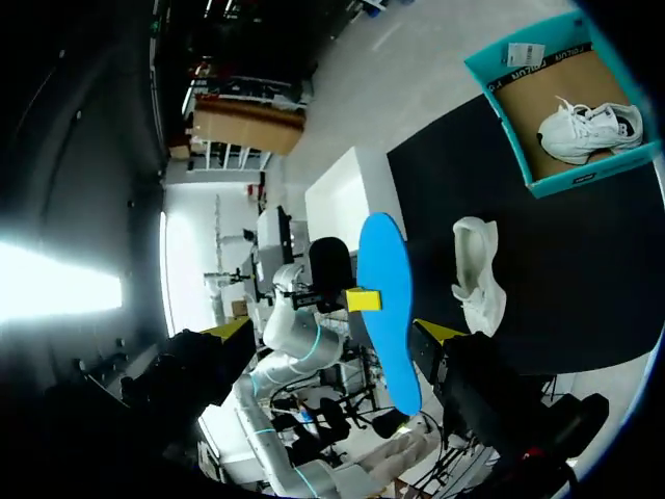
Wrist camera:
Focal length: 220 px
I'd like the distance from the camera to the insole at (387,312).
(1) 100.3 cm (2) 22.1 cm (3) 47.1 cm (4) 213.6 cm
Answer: 2
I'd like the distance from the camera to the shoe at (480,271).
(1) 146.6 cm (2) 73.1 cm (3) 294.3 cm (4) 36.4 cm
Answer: 4
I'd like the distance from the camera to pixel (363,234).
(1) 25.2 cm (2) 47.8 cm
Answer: 1
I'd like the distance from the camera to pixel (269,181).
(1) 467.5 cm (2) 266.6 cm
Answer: 1
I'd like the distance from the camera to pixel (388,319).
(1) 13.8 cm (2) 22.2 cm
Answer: 2
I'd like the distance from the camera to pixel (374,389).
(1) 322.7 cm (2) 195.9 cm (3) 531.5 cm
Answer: 2
